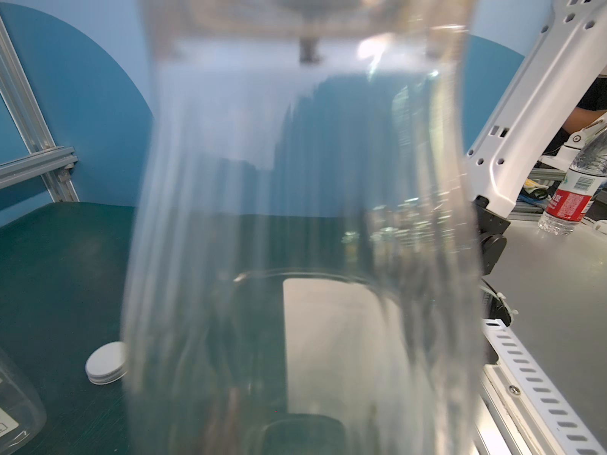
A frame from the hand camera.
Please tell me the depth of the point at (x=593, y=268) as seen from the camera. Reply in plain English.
The camera sees the point at (x=593, y=268) at a depth of 0.458 m.

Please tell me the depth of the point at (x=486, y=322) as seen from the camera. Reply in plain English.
The camera sees the point at (x=486, y=322) at a depth of 0.315 m.

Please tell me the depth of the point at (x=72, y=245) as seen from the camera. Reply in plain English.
The camera sees the point at (x=72, y=245) at a depth of 0.430 m.

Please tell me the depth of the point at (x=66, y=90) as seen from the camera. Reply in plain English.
The camera sees the point at (x=66, y=90) at a depth of 0.507 m.

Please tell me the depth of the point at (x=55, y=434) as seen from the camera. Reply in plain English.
The camera sees the point at (x=55, y=434) at a depth of 0.202 m.

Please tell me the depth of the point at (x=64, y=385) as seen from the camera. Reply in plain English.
The camera sees the point at (x=64, y=385) at a depth of 0.236 m.

